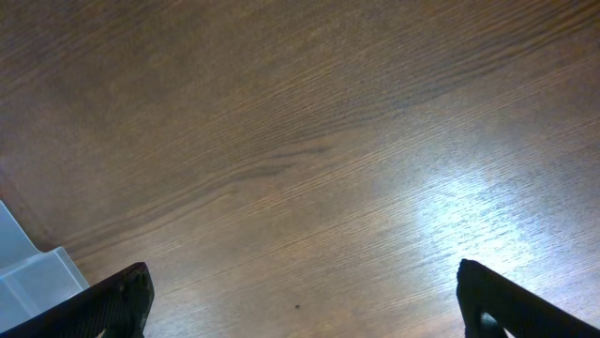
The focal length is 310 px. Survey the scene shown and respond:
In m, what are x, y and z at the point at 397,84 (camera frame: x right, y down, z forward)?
(0.088, -0.073, 0.267)

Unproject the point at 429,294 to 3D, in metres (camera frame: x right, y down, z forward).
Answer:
(0.140, 0.134, 0.320)

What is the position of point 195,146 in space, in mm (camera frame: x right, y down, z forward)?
(-96, -20, 288)

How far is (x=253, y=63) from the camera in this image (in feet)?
0.875

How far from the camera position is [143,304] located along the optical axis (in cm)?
9.3

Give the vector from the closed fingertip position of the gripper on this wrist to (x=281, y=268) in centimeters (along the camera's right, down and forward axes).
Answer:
(-1.6, 7.1, 22.4)

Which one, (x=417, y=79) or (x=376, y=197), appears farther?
(x=376, y=197)

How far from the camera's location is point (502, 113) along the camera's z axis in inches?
10.60

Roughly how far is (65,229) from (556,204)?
495 millimetres

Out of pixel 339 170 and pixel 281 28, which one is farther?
pixel 339 170

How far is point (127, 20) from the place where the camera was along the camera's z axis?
0.858 ft

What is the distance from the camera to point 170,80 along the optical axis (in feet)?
0.896

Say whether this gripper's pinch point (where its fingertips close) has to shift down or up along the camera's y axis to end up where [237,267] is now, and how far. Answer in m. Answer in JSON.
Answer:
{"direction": "down", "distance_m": 0.070}

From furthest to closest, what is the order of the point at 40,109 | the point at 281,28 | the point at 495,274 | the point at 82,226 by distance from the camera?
the point at 82,226
the point at 40,109
the point at 281,28
the point at 495,274

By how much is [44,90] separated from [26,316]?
25.9 centimetres

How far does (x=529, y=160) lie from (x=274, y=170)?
23.7 cm

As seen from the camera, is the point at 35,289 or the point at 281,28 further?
the point at 35,289

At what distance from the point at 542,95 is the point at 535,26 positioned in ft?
0.189

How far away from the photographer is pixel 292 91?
0.892 feet

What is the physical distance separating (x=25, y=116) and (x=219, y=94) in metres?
0.190

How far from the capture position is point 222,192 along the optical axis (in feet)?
0.982

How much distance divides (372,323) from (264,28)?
1.044ft

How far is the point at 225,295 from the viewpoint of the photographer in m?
0.330

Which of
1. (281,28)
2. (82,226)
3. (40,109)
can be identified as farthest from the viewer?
(82,226)

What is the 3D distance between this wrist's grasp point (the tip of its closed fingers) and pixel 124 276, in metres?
0.050

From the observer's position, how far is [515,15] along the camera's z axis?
0.816 feet

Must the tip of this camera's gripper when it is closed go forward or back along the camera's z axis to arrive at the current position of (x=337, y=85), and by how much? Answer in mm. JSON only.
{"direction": "forward", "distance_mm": 174}
